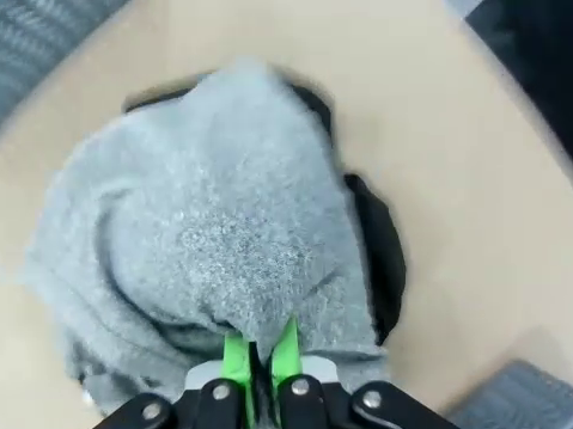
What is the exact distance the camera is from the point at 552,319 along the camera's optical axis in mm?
324

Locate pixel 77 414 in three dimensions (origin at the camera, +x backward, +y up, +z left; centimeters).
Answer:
(-34.4, -18.4, 19.5)

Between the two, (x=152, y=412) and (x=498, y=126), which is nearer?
(x=152, y=412)

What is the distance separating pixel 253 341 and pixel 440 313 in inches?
9.72

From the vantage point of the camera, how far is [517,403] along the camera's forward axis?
270 mm

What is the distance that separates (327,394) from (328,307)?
48 mm

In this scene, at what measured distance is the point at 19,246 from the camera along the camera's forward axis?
0.343 m

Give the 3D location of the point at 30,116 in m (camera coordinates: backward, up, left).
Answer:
(-0.340, 0.092, 0.230)

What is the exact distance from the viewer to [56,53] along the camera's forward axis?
314mm

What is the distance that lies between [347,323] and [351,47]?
0.806ft

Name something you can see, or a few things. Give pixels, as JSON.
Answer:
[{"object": "grey garment", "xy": [214, 228]}]

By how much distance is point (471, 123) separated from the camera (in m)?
0.324

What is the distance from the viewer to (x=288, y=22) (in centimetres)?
32.7

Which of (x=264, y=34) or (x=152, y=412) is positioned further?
(x=264, y=34)

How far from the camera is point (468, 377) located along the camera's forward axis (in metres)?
0.328

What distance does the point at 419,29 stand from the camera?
12.72 inches

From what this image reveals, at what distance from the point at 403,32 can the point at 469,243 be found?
17.6 centimetres
